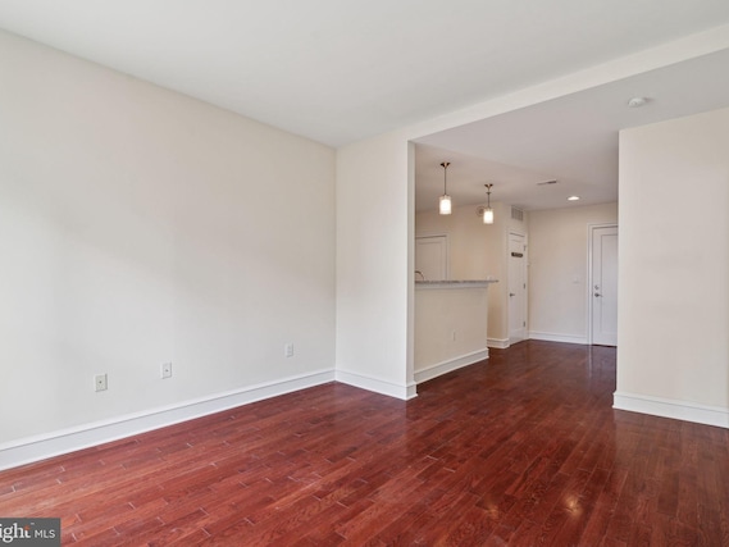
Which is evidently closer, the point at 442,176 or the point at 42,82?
the point at 42,82

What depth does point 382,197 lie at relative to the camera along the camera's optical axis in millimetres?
3979

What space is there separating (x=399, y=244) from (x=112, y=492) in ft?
9.35

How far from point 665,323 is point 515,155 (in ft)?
7.13

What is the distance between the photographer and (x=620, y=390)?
336 centimetres

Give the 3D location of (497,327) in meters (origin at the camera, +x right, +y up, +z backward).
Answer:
(2.31, -0.93, -6.43)

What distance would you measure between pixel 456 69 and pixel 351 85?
2.67 ft

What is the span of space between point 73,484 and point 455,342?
12.8 ft

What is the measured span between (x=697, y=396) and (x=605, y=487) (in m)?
1.69

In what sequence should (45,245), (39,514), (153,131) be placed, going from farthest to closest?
(153,131) → (45,245) → (39,514)

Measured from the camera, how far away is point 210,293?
11.1ft

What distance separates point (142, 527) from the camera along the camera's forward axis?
1866 mm

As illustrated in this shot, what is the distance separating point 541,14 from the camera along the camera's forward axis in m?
2.11

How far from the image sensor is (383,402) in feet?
12.0

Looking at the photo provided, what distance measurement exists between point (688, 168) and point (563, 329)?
14.5 ft

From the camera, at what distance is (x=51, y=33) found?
2.47 meters

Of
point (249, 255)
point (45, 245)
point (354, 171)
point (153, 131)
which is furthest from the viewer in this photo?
point (354, 171)

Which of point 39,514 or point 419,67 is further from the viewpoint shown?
point 419,67

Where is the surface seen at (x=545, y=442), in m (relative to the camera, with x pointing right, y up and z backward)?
(1.32, -1.24, -2.70)

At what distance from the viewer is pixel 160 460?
2537mm

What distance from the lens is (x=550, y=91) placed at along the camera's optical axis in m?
2.82

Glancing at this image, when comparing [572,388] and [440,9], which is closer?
[440,9]

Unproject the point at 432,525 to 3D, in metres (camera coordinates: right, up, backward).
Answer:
(0.33, -1.22, -1.81)
